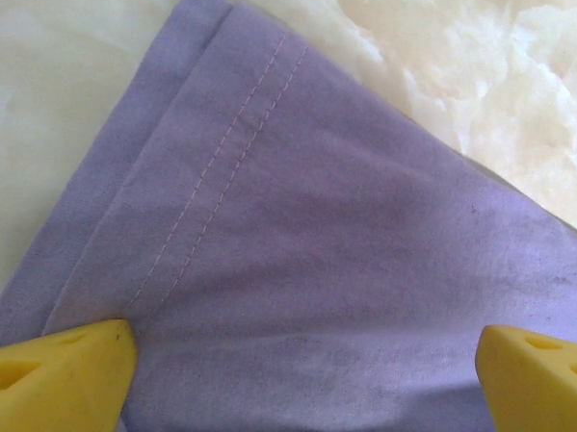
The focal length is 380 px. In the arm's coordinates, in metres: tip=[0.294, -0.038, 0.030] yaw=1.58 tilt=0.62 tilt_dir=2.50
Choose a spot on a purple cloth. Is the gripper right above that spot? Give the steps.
Purple cloth: at (306, 263)
Where the gripper would land: (280, 322)
Gap right in the image ≈ 0.008 m
Gap up in the image ≈ 0.018 m
Image right, in the arm's axes = (cos(yaw), sin(yaw)) = (cos(1.58), sin(1.58)) = (-0.009, 1.000)
Image up, in the arm's axes = (-sin(yaw), cos(yaw)) = (-1.000, -0.009)
Move = gap right × image right + gap up × image up = 0.008 × (-0.009, 1.000) + 0.018 × (-1.000, -0.009) = (-0.018, 0.008) m
Goal = tip + move = (0.294, -0.038) + (-0.018, 0.008) = (0.276, -0.030) m
Distance to move = √((-0.018)² + 0.008²) = 0.01970 m
Lined up (within 0.02 m)? 0.01970 < 0.02, so yes
